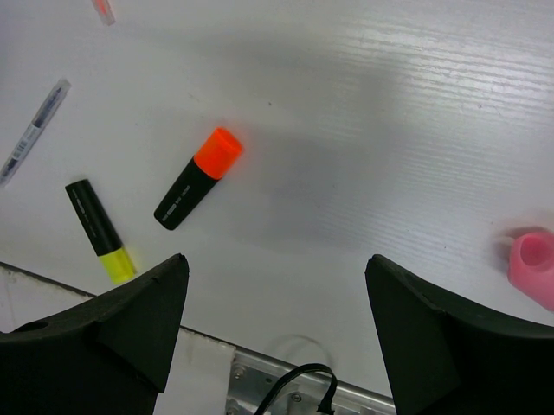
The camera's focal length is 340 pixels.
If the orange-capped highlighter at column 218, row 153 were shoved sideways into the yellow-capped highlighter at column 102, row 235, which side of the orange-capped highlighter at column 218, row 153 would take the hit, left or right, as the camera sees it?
left
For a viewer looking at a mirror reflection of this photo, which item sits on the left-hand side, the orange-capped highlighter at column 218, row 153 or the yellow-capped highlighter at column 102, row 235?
the orange-capped highlighter
